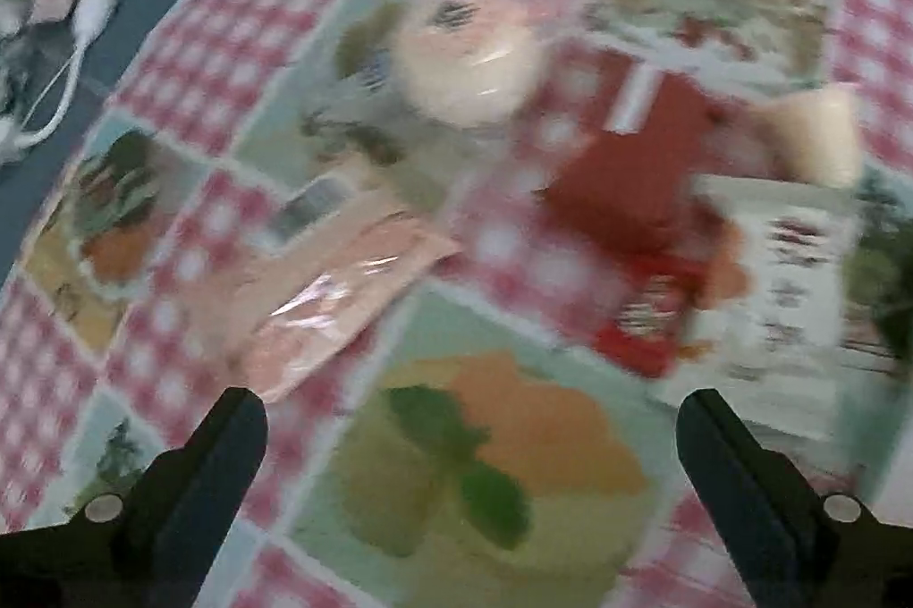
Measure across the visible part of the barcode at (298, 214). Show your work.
Physical size ≈ 3.4 cm
Opposite edges: (270, 238), (342, 180)
Size in pixels = √((342 − 270)² + (238 − 180)²) = 92 px
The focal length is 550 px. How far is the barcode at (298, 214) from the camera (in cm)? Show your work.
Depth = focal length × physical size ÷ size in pixels = 550 × 3.4 ÷ 92 = 20.3 cm
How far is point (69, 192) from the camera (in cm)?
27.5
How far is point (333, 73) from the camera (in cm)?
25.4
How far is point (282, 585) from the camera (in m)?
0.176
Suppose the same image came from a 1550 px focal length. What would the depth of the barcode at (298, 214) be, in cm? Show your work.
Depth = focal length × physical size ÷ size in pixels = 1550 × 3.4 ÷ 92 = 57.3 cm
